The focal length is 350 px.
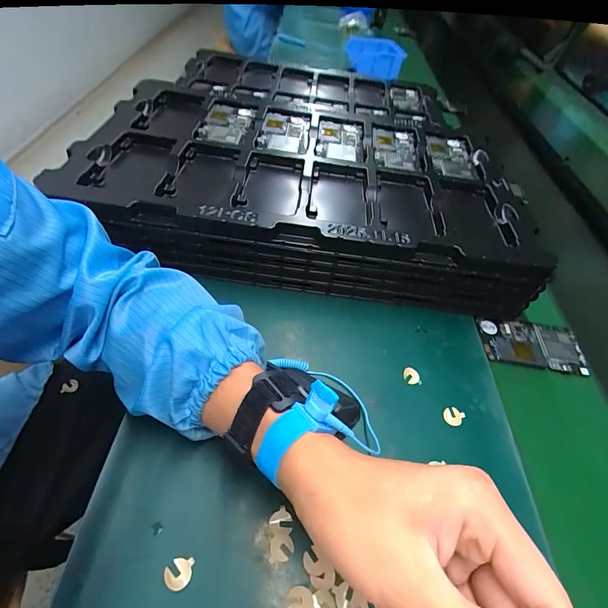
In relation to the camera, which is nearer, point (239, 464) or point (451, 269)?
point (239, 464)

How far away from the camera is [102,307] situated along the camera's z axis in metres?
0.276

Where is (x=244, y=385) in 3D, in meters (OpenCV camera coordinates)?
(-0.043, 0.059, 0.251)

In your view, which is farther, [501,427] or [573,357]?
[573,357]

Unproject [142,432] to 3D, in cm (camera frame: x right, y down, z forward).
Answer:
(-13.3, 10.5, 28.4)

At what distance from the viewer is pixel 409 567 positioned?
0.153 meters

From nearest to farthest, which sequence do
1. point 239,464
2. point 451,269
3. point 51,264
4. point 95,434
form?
point 51,264, point 239,464, point 451,269, point 95,434

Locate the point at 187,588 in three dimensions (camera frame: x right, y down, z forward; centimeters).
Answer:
(-7.9, 19.3, 23.6)

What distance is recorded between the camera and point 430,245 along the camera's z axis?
0.372 m

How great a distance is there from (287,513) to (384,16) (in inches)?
72.33

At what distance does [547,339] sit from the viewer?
426mm

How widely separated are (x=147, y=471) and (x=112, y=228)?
0.806 feet

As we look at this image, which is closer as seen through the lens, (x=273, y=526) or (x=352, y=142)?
(x=273, y=526)

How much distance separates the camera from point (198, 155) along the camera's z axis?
0.451 meters

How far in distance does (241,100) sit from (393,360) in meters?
0.446

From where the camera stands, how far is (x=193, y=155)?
44.9cm

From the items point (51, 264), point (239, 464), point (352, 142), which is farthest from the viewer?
point (352, 142)

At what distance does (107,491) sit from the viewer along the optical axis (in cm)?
26.4

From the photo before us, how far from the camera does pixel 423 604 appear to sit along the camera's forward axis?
0.146 m

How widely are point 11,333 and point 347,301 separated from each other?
0.316 meters

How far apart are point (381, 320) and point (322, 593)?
25.6cm

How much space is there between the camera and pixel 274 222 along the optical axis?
14.40 inches

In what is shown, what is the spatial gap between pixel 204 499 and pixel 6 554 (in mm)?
280
